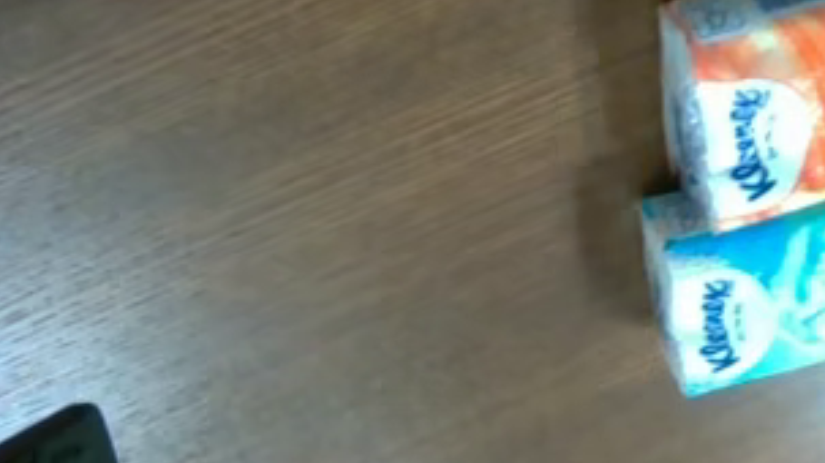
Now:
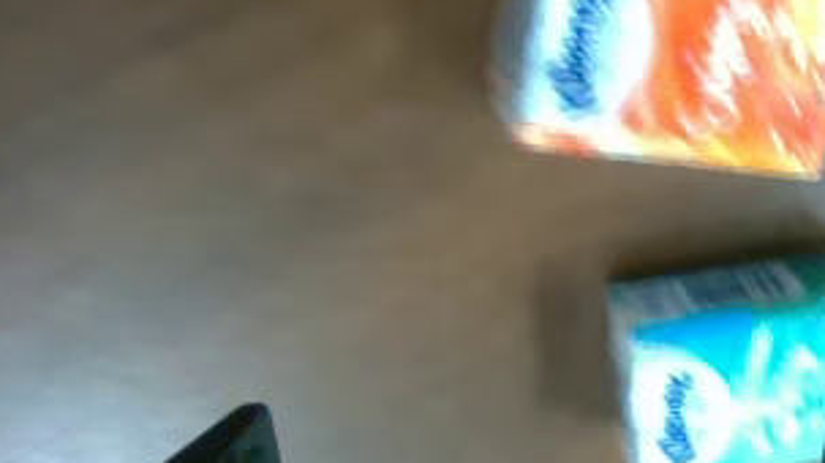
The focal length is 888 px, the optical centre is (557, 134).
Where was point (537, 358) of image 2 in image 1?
[571, 256]
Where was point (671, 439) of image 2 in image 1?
[713, 346]
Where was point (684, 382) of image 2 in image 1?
[723, 291]
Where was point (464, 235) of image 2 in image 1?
[522, 123]
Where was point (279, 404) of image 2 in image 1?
[308, 278]
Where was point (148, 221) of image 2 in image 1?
[203, 72]
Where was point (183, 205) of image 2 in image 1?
[242, 59]
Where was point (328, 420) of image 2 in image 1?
[355, 299]
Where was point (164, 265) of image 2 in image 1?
[213, 121]
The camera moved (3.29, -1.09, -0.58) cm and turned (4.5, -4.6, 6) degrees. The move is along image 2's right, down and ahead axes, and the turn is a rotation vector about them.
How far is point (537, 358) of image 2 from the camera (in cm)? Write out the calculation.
In image 1: (571, 256)
Lens distortion: small
With the camera's turn undone = (571, 256) rotated by (-4.5, 4.6, -6) degrees = (660, 323)
Parallax in x = 660 − 537 = 123 px
Pixels from centre = 660 − 557 = 103 px
Depth = (focal length × move right − pixels from centre × move ahead) ÷ parallax = (888 × 3.29 − 103 × (-0.58)) ÷ 123 = (2921.52 − (-59.74)) ÷ 123 = 2981.26 ÷ 123 = 24.2 cm
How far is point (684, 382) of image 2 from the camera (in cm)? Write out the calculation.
In image 1: (723, 291)
Lens distortion: small
With the camera's turn undone = (723, 291) rotated by (-4.5, 4.6, -6) degrees = (821, 345)
Parallax in x = 821 − 684 = 137 px
Pixels from centre = 821 − 557 = 264 px
Depth = (focal length × move right − pixels from centre × move ahead) ÷ parallax = (888 × 3.29 − 264 × (-0.58)) ÷ 137 = (2921.52 − (-153.12)) ÷ 137 = 3074.64 ÷ 137 = 22.4 cm
